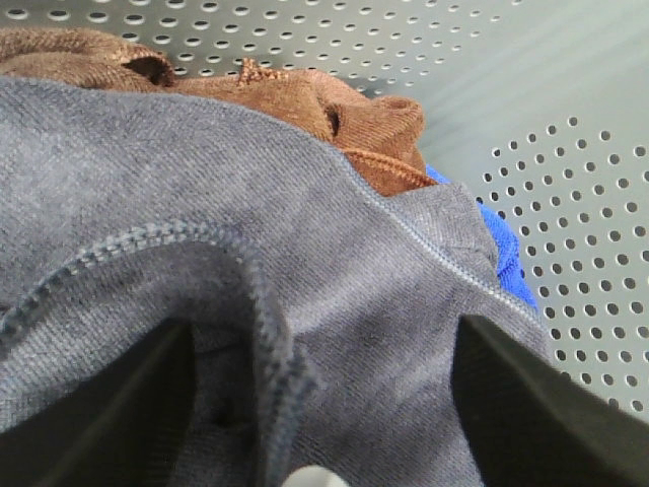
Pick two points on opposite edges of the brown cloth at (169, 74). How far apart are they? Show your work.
Physical size ~ 15.1 cm
Edges: (20, 27), (420, 154)
Apparent size = sqrt((420 - 20)**2 + (154 - 27)**2) = 420 px
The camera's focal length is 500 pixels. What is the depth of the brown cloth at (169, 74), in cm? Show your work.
Distance from the camera = focal length * physical size / apparent size = 500 * 15.1 / 420 = 18.0 cm
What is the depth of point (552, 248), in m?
0.241
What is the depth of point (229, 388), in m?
0.152
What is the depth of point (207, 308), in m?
0.143
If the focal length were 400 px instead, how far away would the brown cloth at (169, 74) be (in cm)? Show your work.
Distance from the camera = focal length * physical size / apparent size = 400 * 15.1 / 420 = 14.4 cm
